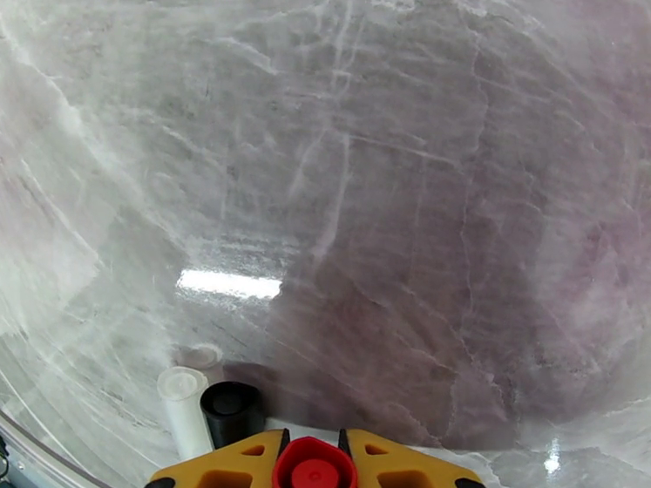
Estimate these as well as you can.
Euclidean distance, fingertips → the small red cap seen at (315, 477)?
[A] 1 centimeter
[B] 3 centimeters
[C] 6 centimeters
[B] 3 centimeters
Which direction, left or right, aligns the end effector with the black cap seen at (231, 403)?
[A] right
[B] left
[B] left
